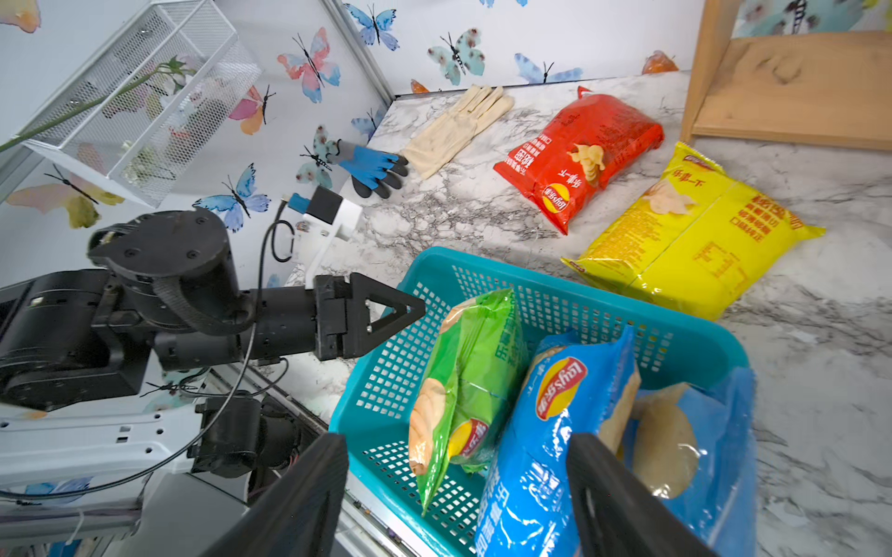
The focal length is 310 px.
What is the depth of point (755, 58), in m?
0.384
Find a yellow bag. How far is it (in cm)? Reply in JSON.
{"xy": [701, 235], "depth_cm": 33.1}
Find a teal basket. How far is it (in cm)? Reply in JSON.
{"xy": [685, 349], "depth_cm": 28.3}
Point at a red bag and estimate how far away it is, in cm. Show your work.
Pixel: (596, 120)
Edge pixels: (551, 120), (608, 180)
Apparent size = sqrt((608 - 551)^2 + (180 - 120)^2) = 83 px
Real size ≈ 12.0 cm
Depth = focal length * real size / apparent size = 310 * 12.0 / 83 = 44.8 cm
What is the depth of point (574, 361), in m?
0.192
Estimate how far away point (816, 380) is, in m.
0.297
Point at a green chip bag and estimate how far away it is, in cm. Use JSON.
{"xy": [475, 370], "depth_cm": 23.6}
